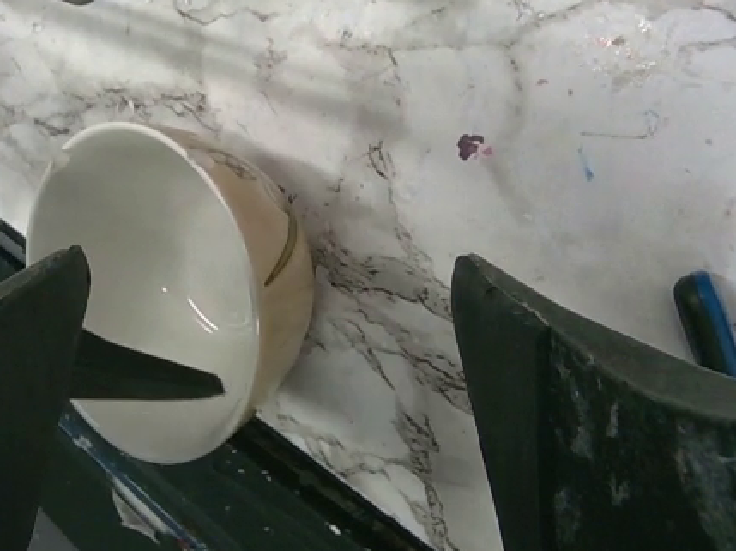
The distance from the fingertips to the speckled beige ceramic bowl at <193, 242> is 13.1 cm.
